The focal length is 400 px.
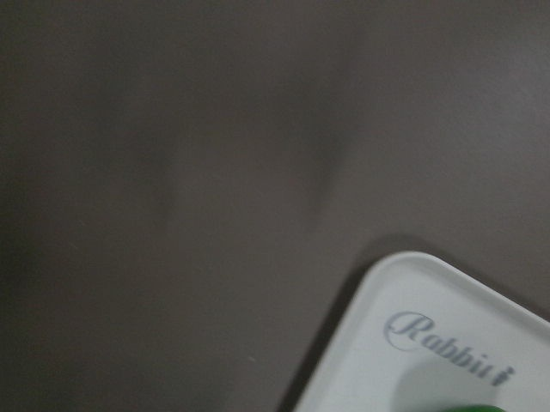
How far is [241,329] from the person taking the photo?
0.839 ft

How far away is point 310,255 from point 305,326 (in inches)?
1.81

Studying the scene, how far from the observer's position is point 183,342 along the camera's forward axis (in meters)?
0.255

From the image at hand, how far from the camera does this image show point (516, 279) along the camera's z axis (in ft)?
0.856

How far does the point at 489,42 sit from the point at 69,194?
28.4cm

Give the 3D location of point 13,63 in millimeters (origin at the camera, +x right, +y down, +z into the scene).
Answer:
(-162, -90, 246)

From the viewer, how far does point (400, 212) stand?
257mm

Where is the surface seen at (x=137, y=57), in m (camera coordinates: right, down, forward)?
(-0.086, -0.094, 0.249)

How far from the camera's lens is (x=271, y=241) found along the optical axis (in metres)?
0.255

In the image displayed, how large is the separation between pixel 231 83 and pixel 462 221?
0.173m

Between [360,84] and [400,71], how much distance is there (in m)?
0.027

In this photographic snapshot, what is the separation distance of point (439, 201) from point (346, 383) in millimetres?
132

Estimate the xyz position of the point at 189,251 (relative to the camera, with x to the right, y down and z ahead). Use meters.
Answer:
(-0.054, 0.028, 0.254)

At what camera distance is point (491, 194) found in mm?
259

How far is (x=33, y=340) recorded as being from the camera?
252 millimetres

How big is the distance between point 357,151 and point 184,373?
0.590ft

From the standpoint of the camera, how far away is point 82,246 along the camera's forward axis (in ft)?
0.824

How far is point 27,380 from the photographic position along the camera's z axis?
0.252m
